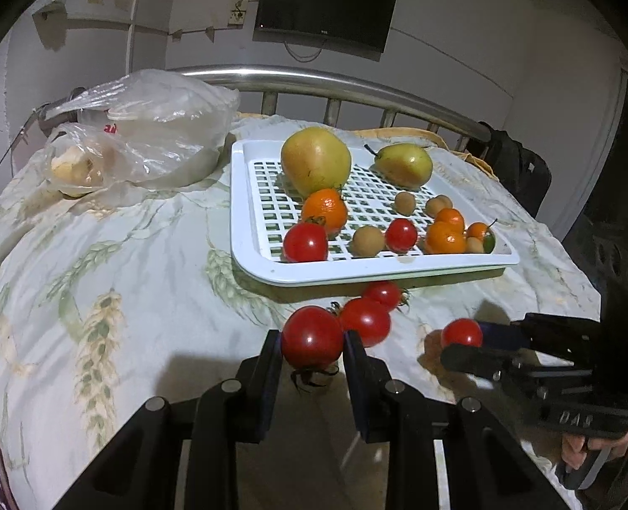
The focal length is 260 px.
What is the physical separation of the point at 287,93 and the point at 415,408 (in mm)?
549

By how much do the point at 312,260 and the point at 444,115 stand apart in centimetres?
63.2

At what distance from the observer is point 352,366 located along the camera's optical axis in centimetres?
9.0

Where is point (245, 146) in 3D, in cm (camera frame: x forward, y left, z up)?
(30.3, 8.7, 14.0)

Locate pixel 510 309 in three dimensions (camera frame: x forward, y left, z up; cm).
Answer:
(21.4, -21.2, -5.4)

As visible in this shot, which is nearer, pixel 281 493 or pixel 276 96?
pixel 281 493

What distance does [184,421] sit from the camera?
60 mm

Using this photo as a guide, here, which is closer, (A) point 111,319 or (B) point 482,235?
(A) point 111,319

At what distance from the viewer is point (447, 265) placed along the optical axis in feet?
0.602

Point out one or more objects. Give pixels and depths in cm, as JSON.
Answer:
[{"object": "metal rail", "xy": [315, 81], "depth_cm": 43.9}, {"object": "red tomato", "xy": [311, 337], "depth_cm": 10.4}, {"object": "patterned cloth", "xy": [106, 276], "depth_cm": 14.6}, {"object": "white slotted tray", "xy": [248, 217], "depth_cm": 18.2}]

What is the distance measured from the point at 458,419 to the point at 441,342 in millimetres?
96

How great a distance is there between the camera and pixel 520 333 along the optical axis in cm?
12.9

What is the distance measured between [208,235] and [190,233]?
0.053ft

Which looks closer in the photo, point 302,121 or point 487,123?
point 302,121

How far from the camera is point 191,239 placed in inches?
7.69

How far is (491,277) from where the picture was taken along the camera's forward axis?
0.815ft

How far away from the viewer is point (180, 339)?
13.1 centimetres

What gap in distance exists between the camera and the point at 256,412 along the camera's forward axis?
0.219 feet
